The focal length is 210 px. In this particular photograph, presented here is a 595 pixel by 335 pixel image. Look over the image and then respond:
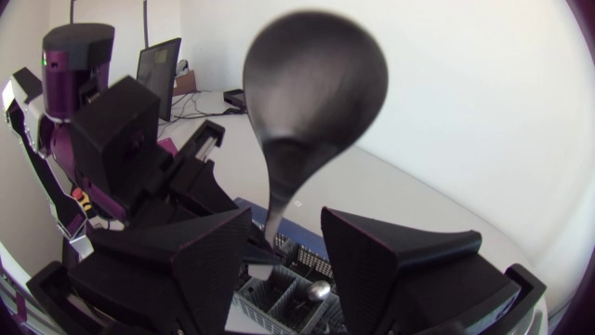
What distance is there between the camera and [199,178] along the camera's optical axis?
0.403ft

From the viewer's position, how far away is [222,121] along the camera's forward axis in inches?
37.83

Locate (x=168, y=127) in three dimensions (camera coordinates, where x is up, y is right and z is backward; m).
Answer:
(0.147, -0.594, -0.917)

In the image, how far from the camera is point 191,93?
1403mm

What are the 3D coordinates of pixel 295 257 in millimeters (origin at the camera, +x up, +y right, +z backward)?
(-183, 11, -354)

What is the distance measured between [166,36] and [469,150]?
288.9cm

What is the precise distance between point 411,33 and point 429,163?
16.35 inches

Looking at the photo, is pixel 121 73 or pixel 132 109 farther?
pixel 121 73

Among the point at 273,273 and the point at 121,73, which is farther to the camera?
the point at 121,73

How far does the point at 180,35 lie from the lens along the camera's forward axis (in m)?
2.086

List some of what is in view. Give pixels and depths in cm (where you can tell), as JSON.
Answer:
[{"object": "basket", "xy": [289, 298], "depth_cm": 25.5}, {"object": "spoon", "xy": [316, 84]}]

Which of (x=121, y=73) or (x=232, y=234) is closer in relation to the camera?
(x=232, y=234)

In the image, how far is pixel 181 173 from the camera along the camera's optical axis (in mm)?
123

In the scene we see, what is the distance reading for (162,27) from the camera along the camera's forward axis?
1.841 meters

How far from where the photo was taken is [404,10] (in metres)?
0.455

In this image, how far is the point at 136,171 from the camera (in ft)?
0.331

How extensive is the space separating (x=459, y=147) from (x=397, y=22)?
427 millimetres

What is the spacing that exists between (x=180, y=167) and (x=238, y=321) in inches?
12.49
